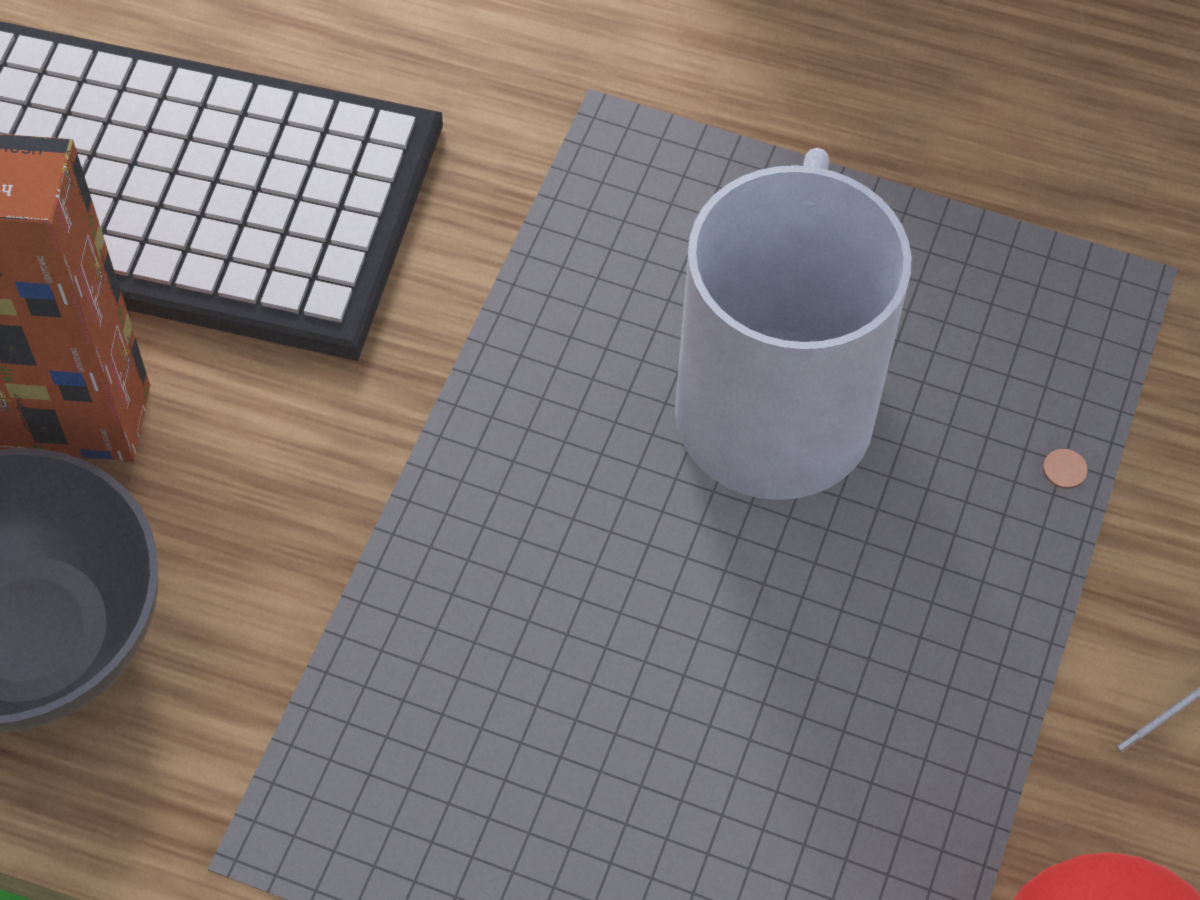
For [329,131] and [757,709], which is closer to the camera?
[757,709]

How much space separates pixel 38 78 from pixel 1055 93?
1.520 feet

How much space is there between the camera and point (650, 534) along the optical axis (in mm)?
885

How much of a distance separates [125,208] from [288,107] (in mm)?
88

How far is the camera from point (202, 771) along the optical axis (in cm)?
83.2

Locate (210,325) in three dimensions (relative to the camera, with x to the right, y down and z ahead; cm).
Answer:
(-16.6, -5.3, 92.8)

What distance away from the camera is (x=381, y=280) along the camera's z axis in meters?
0.93

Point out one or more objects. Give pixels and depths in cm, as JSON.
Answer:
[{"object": "coin", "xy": [1065, 468], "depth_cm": 90.0}]

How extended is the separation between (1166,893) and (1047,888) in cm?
4.0

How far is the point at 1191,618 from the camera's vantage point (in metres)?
0.87

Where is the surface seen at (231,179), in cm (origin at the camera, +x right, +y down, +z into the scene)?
(-16.1, -11.8, 95.1)

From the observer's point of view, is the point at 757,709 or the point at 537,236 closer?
the point at 757,709

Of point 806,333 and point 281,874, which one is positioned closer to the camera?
point 281,874

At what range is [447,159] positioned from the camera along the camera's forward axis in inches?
38.57

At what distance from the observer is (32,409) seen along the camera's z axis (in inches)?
34.17

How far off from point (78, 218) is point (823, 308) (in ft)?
1.01

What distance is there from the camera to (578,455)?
903 millimetres

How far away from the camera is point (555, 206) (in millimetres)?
966
